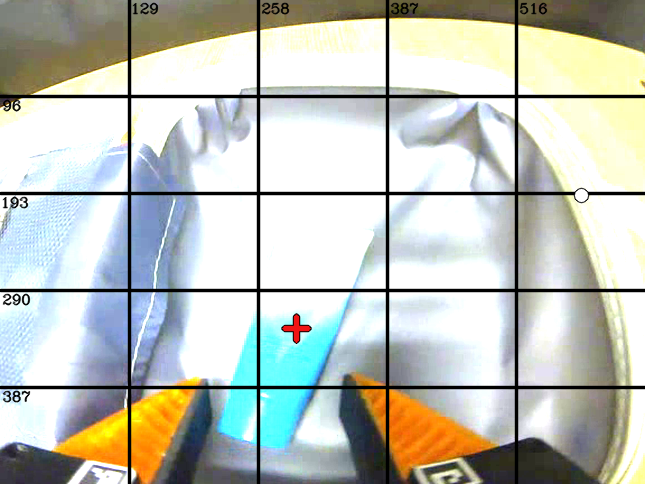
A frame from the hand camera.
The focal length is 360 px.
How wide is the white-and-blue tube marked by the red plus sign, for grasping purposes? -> Something like 3.7 cm.
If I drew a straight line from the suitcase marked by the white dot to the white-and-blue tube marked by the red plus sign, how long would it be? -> Approximately 14.7 cm.
